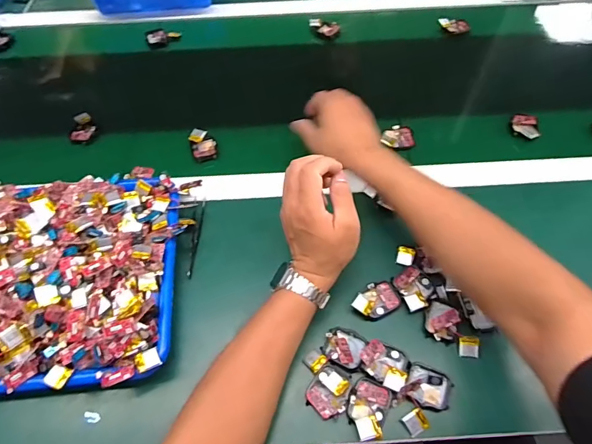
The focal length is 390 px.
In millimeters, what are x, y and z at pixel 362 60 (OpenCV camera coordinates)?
(206, -503, 1221)

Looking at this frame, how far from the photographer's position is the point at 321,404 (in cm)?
38.6

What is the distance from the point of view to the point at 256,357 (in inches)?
14.02

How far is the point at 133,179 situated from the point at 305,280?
27.2cm

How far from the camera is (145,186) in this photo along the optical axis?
1.613 ft

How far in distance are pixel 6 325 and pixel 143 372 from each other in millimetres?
144

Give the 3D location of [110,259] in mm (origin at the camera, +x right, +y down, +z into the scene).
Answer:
(-191, 39, 404)

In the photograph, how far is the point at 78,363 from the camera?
389 millimetres

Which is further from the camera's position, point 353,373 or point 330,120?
point 330,120

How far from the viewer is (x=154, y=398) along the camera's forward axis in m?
0.42

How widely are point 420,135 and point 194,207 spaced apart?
2.816 feet

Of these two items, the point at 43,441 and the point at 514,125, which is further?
the point at 514,125

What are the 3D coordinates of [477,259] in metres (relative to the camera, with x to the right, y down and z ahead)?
(0.171, 0.035, 0.368)

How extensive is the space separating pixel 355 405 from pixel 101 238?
325 mm

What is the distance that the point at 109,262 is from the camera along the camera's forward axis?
40.3 centimetres

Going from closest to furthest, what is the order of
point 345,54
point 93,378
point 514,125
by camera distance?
1. point 93,378
2. point 514,125
3. point 345,54

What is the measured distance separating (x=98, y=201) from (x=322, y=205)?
28.2 cm

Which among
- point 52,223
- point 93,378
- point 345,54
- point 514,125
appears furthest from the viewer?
point 345,54

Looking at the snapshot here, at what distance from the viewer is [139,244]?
44.3cm

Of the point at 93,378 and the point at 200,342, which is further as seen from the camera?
the point at 200,342

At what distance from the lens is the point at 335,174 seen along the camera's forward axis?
0.39m

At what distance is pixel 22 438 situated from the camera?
0.39m

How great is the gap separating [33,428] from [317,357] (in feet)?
0.97
